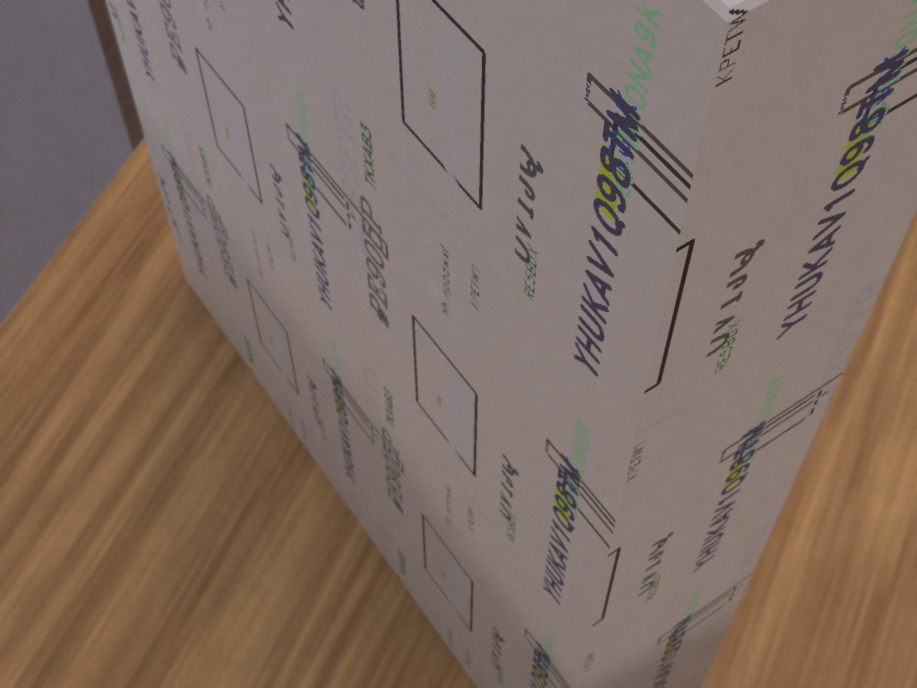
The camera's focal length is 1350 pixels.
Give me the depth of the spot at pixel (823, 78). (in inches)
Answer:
5.9 in
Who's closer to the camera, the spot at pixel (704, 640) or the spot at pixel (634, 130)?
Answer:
The spot at pixel (634, 130)
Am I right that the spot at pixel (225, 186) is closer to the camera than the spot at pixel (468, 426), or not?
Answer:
No
